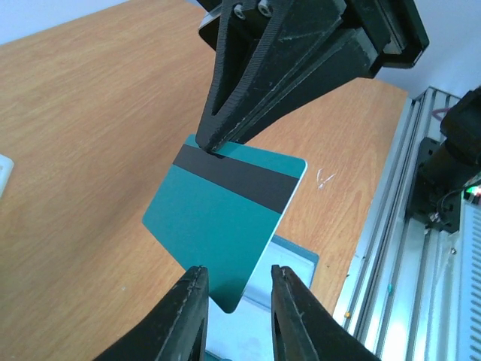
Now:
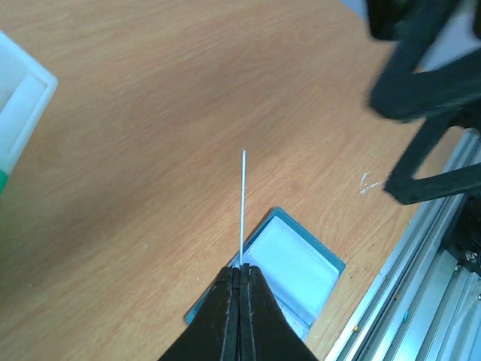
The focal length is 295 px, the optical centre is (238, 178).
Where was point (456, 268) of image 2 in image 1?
[426, 232]
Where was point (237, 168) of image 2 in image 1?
hidden
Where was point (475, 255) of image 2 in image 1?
[437, 214]
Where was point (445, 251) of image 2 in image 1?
[411, 219]
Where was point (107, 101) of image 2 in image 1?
[64, 168]
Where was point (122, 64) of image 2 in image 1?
[73, 133]
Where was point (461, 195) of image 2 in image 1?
[413, 167]
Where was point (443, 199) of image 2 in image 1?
[399, 175]
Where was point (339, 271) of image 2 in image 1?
[314, 263]
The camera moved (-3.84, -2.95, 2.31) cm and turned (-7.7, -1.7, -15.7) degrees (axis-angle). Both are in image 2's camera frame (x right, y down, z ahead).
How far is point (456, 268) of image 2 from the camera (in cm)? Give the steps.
In image 1: (426, 232)
Lens distortion: small
Corrected for the turn = (426, 232) rotated by (7.7, 1.7, 15.7) degrees = (417, 242)
Parallax in x = 417 - 456 = -39 px
Pixels from centre = 417 - 238 = 179 px
Depth = (focal length * move right - pixels from centre * move ahead) / parallax = (295 * (-3.84) - 179 * 2.31) / (-39) = (-1132.8 - 413.49) / (-39) = -1546.29 / (-39) = 39.6 cm
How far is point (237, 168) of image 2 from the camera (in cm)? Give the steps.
In image 1: hidden, so can't triangulate
Depth: about 36.4 cm
